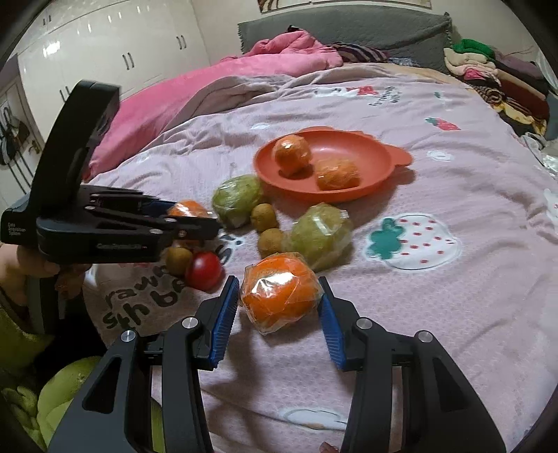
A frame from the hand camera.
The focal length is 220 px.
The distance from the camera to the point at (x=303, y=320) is 12 cm.
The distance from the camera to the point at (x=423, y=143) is 21 cm.
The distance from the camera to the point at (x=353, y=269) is 14 cm.
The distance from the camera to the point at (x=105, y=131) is 13 cm.
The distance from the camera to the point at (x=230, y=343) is 12 cm.
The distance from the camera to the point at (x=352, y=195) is 15 cm.
